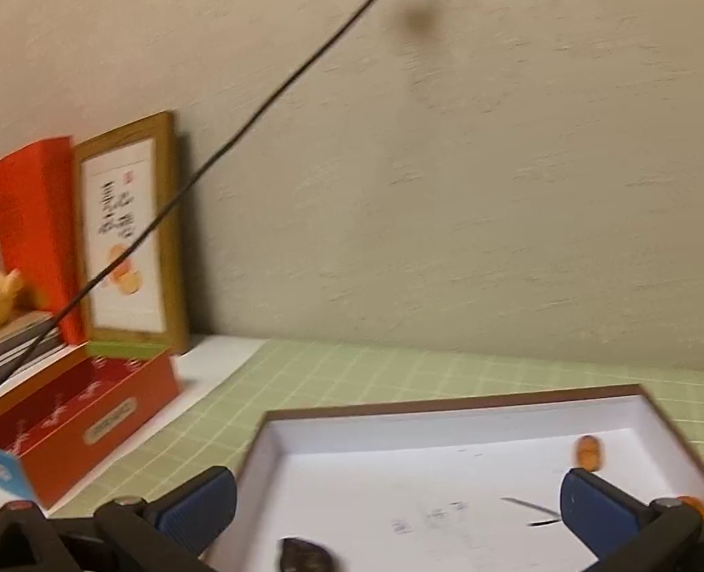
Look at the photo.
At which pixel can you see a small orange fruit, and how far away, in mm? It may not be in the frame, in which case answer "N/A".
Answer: (x=589, y=453), 334 mm
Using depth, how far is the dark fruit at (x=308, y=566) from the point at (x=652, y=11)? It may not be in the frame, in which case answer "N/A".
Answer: roughly 584 mm
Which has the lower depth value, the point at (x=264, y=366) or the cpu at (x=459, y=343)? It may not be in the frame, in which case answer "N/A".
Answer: N/A
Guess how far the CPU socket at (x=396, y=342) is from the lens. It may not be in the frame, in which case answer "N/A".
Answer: N/A
